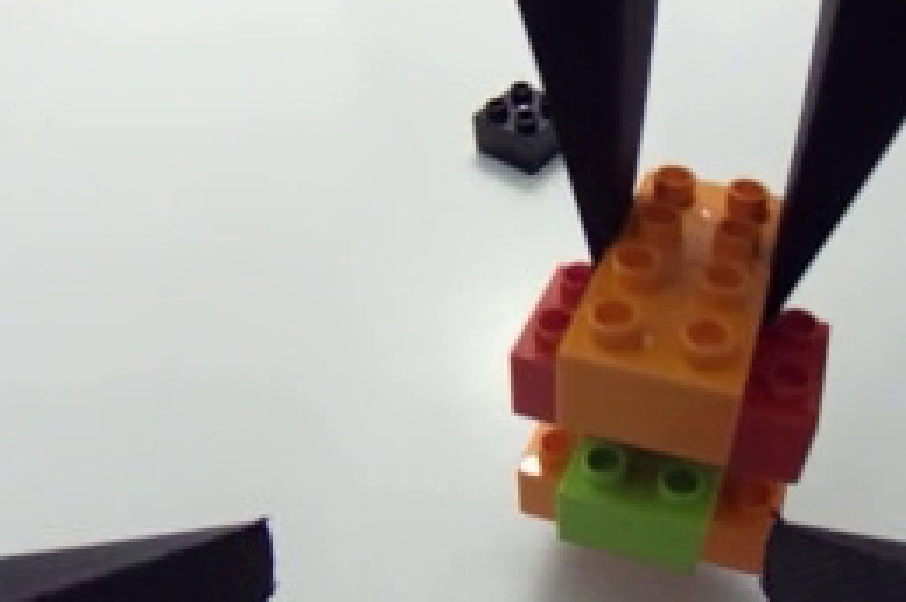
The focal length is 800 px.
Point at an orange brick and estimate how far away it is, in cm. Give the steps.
Position in the image: (655, 355)
Edges: (591, 290), (757, 330)
Span in pixels = sqrt((757 - 591)**2 + (330 - 290)**2) = 171 px
Physical span ~ 3.0 cm
Depth = focal length * physical span / span in pixels = 800 * 3.0 / 171 = 14.0 cm
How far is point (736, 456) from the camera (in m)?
0.15
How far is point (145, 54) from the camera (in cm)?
43.5
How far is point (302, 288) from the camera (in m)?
0.30
